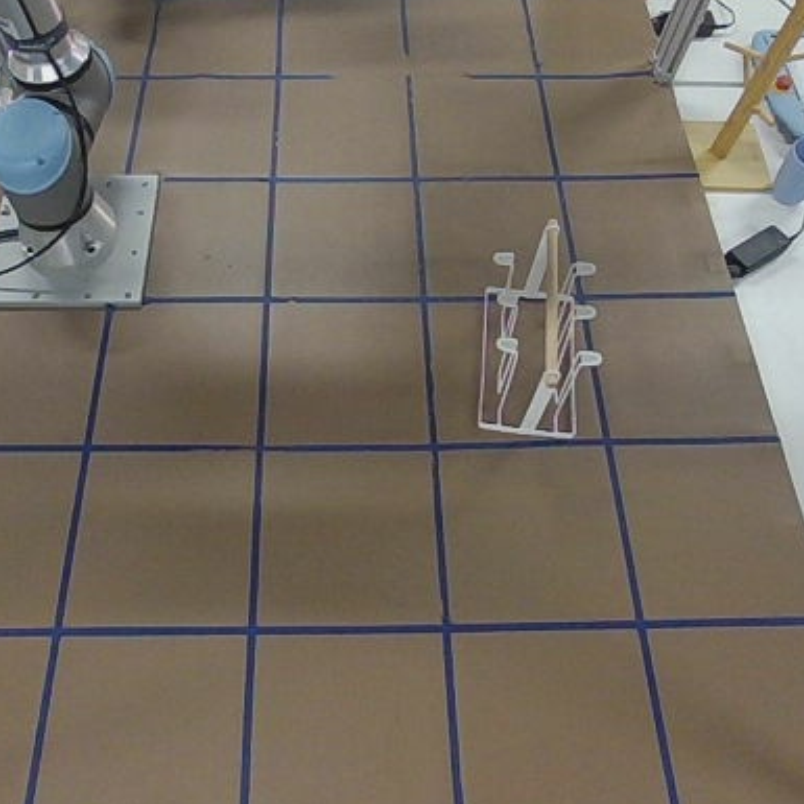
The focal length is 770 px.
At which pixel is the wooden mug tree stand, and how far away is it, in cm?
(734, 155), 140.0 cm
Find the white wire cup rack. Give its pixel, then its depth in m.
(529, 341), 1.138 m
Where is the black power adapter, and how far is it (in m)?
(763, 245), 1.293 m
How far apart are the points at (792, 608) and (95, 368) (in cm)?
97.6
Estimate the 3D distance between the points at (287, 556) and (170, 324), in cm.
39.2
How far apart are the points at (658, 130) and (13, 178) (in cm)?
105.2
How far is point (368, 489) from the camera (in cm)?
103.4
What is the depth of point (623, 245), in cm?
122.4
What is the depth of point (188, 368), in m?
1.123
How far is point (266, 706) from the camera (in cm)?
90.4
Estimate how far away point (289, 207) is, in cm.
126.9
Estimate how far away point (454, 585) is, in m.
0.971
